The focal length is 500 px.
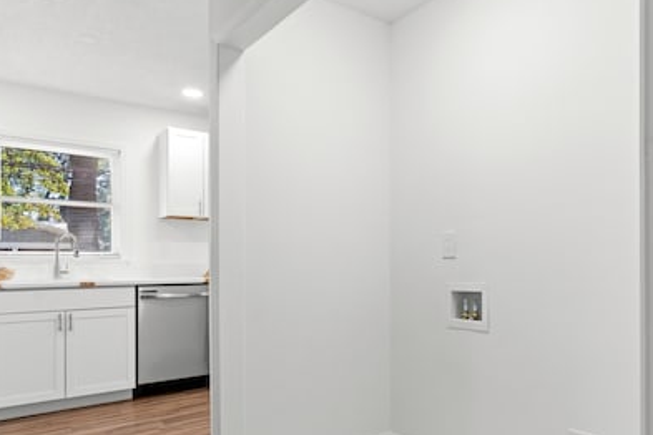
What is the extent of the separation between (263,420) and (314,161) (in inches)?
52.3

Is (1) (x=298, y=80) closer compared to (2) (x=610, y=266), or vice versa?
(2) (x=610, y=266)

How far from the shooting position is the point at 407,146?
9.23ft

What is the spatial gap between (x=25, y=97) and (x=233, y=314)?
3.19 meters

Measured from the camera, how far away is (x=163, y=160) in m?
4.74

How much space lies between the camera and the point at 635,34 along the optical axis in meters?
1.74

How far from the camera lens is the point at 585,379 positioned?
72.5 inches

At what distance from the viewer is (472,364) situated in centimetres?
234

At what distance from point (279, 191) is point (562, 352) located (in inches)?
59.4

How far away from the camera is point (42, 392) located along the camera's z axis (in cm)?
367

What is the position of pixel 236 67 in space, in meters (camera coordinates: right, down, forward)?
(-0.41, -0.70, 2.48)

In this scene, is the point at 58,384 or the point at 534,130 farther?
the point at 58,384

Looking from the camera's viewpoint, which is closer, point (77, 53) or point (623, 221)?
point (623, 221)

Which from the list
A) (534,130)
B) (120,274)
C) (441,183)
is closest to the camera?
(534,130)

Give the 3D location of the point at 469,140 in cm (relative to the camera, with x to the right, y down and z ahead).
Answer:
(71, -37, 243)

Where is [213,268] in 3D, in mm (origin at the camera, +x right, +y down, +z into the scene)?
(-513, 242, 2394)

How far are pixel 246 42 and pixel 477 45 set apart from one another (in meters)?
1.09

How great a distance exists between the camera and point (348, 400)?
2683 mm

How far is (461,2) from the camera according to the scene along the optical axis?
8.27ft

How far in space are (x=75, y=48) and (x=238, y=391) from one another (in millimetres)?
2626

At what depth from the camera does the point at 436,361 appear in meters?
2.55

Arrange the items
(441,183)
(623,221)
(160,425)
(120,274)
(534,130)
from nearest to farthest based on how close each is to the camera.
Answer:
(623,221)
(534,130)
(441,183)
(160,425)
(120,274)

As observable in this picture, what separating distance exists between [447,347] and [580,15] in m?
1.60
